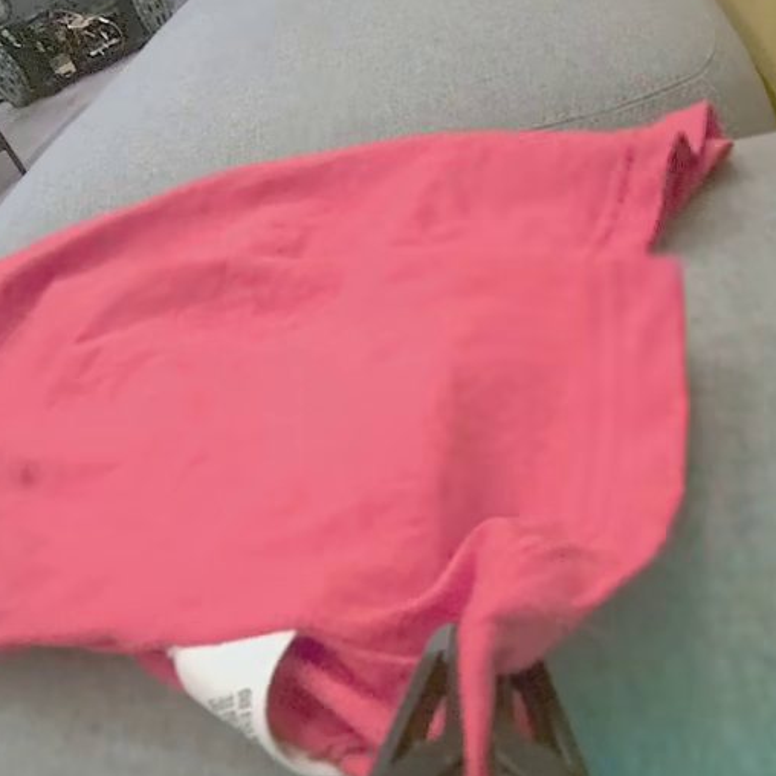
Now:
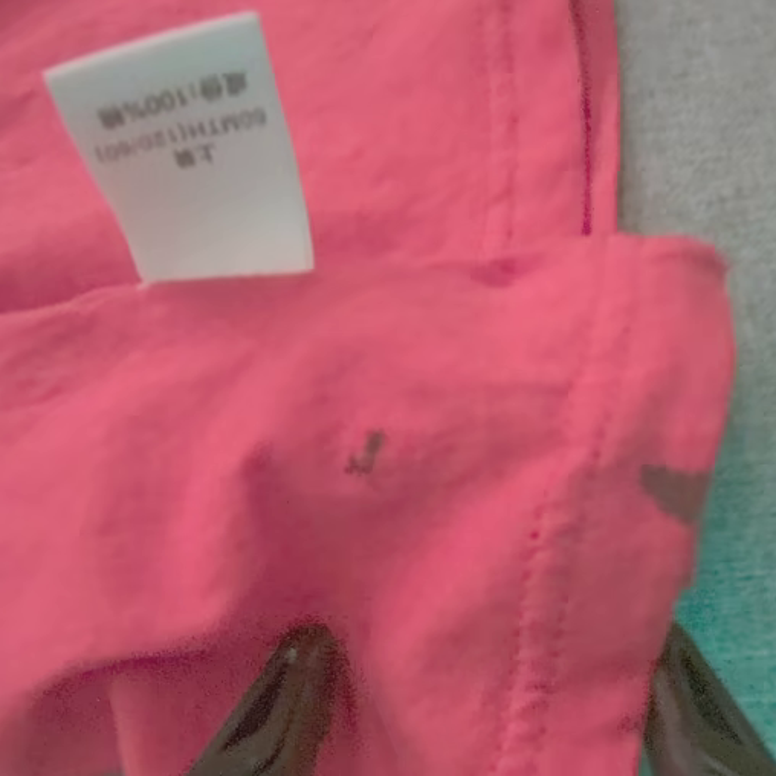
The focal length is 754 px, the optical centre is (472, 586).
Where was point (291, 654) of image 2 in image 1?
moved
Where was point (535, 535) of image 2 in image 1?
moved
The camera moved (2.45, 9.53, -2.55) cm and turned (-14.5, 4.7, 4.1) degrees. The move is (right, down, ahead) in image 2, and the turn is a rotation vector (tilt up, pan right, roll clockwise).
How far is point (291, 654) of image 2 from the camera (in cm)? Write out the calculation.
Match in image 1: it moved, so can't triangulate
Depth ~ 9.9 cm
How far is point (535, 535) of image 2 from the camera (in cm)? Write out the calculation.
Match in image 1: it moved, so can't triangulate
Depth ~ 9.0 cm
